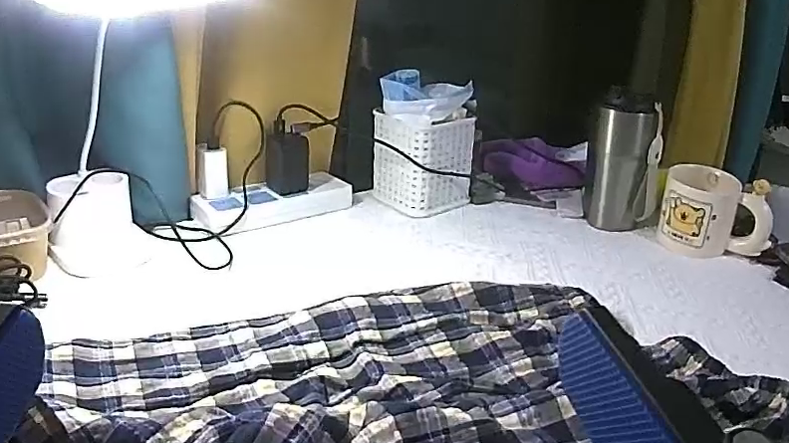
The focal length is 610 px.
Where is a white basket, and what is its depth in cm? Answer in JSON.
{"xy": [403, 185], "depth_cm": 68.6}
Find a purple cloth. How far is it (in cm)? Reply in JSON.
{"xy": [531, 163], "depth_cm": 72.3}
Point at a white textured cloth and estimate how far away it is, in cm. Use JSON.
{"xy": [724, 303], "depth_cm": 47.3}
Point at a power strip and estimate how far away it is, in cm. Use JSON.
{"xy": [326, 194], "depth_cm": 67.2}
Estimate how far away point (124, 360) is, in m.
0.407
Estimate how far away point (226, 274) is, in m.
0.548
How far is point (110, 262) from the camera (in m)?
0.530
